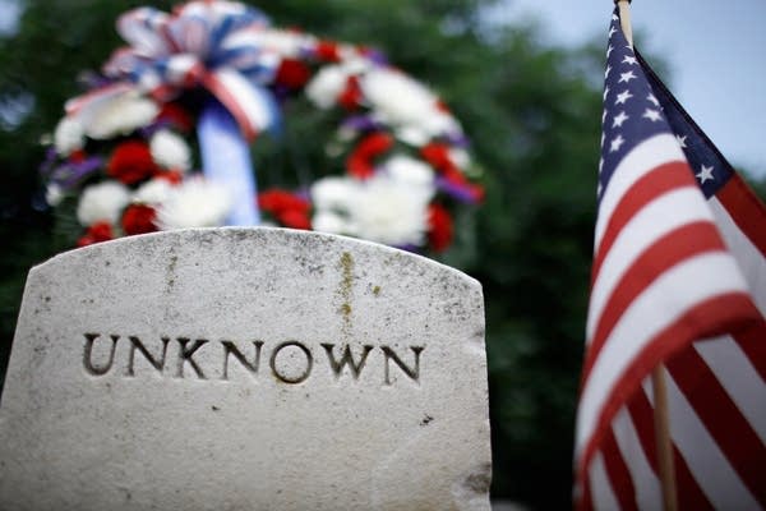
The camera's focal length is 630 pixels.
The estimated width of the engraved letter at (346, 360) is 3 cm.
The estimated width of the blue ribbon at (227, 161) is 6 cm.
The z-distance from the camera to the engraved letter at (346, 360) is 49 cm.
The Euclidean distance from the blue ribbon at (227, 161) to the engraved letter at (346, 360) measures 38 cm.
